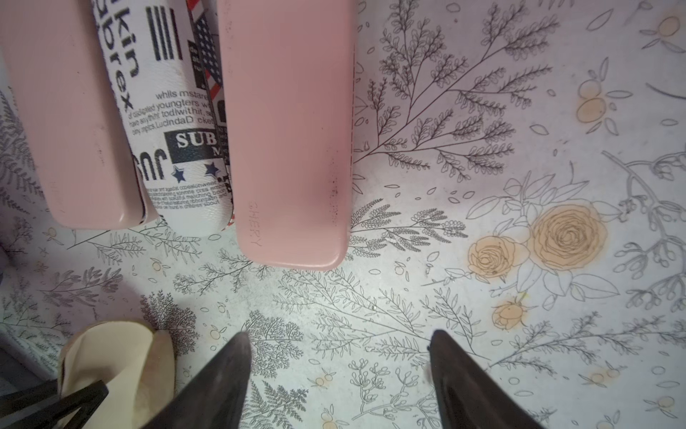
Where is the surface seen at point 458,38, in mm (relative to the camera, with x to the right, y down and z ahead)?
(70, -95, 141)

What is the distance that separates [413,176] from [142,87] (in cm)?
16.1

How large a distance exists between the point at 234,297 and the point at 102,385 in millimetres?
112

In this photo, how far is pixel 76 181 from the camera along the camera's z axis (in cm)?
15.6

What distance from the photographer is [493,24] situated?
138 millimetres

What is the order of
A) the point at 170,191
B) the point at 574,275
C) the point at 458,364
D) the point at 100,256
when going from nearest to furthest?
1. the point at 458,364
2. the point at 170,191
3. the point at 574,275
4. the point at 100,256

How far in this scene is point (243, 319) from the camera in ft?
0.619

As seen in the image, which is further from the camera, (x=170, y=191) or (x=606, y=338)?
(x=606, y=338)

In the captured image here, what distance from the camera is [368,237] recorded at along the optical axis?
0.169 m

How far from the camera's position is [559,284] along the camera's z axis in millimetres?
164

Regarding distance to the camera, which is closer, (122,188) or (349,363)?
(122,188)

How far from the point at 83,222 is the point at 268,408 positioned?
19.3 cm

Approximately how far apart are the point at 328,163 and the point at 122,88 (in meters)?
0.118

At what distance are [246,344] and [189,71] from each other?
13.0cm

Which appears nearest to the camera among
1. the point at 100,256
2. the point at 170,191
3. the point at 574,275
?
the point at 170,191

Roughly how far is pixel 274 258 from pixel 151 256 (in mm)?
111

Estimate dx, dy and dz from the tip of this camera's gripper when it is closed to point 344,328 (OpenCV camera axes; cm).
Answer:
(0.3, 3.3, 9.0)

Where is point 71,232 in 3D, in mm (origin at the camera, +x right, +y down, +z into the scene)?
(-201, 15, 180)

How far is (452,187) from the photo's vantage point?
6.25 inches

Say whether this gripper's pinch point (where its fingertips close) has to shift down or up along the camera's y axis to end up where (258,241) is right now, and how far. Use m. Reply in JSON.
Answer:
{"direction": "up", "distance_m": 0.035}

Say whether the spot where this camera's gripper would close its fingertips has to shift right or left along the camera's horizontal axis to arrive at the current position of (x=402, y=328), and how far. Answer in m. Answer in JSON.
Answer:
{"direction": "right", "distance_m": 0.047}

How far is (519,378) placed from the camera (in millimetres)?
181

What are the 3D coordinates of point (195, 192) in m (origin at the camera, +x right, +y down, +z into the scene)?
(-0.082, -0.010, 0.136)

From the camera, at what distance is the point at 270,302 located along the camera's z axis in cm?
18.5

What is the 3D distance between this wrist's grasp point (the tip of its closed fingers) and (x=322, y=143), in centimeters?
9.1

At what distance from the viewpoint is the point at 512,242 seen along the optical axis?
6.40 inches
